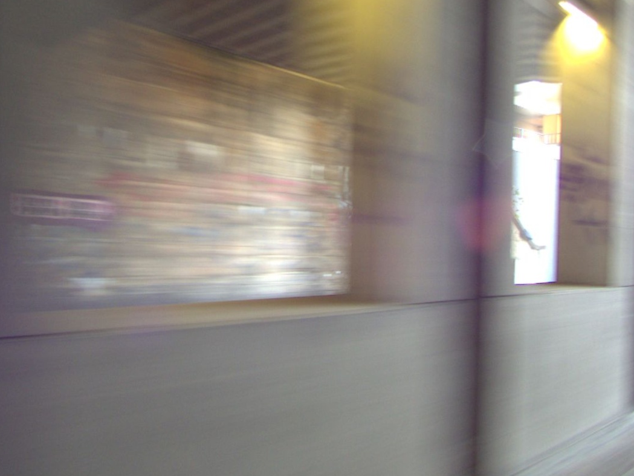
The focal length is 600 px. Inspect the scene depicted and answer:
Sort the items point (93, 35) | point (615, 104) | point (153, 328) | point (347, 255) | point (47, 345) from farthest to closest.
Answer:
point (153, 328) > point (47, 345) > point (615, 104) > point (347, 255) > point (93, 35)

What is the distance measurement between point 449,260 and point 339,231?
24.0 inches

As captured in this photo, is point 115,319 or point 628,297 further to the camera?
point 115,319

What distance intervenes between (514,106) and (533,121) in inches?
10.2

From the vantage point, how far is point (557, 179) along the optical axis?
578cm

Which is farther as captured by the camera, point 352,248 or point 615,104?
point 615,104

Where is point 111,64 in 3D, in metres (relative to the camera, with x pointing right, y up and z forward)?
(-0.60, 0.49, 1.70)

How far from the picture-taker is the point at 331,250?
3.37 meters

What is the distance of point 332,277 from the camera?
11.0 ft

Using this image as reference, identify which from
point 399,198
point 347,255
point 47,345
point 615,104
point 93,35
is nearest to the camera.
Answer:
point 93,35

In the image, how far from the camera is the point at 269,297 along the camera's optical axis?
298 centimetres

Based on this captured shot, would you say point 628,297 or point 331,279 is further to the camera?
point 628,297

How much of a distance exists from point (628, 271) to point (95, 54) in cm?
613

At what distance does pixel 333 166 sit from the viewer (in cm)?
337

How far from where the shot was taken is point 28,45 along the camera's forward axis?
161 cm

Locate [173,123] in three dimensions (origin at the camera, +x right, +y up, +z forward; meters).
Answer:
(-2.33, 1.80, 9.57)

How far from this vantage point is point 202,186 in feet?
32.9

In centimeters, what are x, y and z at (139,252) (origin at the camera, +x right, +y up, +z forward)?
(-278, -21, 909)

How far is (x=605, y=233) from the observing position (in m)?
5.50

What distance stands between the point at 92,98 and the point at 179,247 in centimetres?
818

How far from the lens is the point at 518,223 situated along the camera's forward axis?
3.94 meters

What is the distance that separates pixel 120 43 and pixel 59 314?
7219 mm

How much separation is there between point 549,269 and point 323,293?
3.16 m
